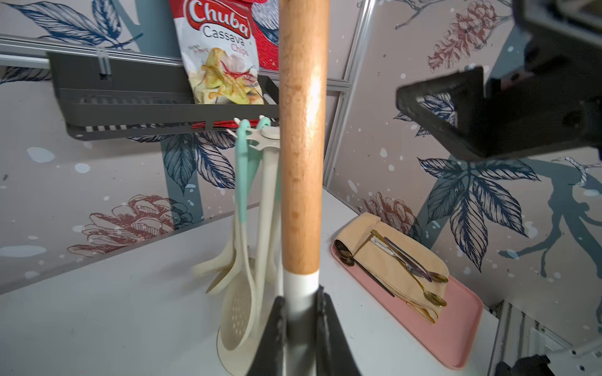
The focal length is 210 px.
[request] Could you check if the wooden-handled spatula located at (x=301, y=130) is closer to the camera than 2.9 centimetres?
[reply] no
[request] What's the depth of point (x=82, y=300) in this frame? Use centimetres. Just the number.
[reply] 42.9
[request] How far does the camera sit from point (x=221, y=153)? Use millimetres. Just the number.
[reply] 664
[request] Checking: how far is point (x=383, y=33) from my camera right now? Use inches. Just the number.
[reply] 28.3
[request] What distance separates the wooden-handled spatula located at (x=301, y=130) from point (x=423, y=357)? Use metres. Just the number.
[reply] 0.600
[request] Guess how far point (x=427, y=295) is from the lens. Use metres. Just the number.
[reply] 0.579
